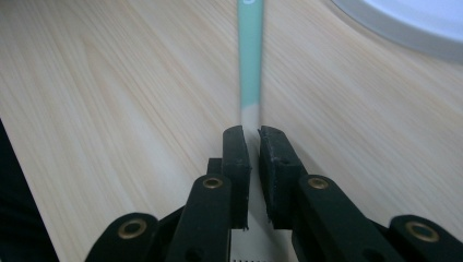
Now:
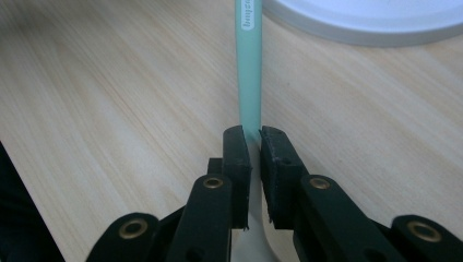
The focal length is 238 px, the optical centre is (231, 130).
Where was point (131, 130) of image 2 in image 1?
[170, 157]
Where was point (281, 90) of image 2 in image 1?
[363, 119]
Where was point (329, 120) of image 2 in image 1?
[431, 165]
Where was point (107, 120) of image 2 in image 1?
[141, 142]
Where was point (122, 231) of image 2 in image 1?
on the gripper
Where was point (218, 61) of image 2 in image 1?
[281, 77]
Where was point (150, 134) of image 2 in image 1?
[193, 165]
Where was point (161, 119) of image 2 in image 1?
[207, 146]
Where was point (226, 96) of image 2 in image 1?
[291, 123]
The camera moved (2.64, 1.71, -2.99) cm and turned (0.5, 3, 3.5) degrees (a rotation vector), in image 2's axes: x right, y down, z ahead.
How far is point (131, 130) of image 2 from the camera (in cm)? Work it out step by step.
In image 1: (170, 157)
Lens distortion: small
Corrected for the turn = (170, 157) rotated by (-0.5, -3, -3.5) degrees = (158, 164)
Shift in y = 164 - 130 = 34 px
Pixels from centre = 164 - 130 = 34 px
Depth = (focal length * move down - pixels from centre * move ahead) / shift = (238 * 1.71 - 34 * (-2.99)) / 34 = (406.98 - (-101.66)) / 34 = 508.64 / 34 = 15.0 cm
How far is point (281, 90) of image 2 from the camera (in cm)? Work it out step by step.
In image 1: (363, 119)
Lens distortion: small
Corrected for the turn = (363, 119) rotated by (-0.5, -3, -3.5) degrees = (346, 114)
Shift in x = 346 - 281 = 65 px
Pixels from centre = 346 - 231 = 115 px
Depth = (focal length * move right - pixels from centre * move ahead) / shift = (238 * 2.64 - 115 * (-2.99)) / 65 = (628.32 - (-343.85)) / 65 = 972.17 / 65 = 15.0 cm
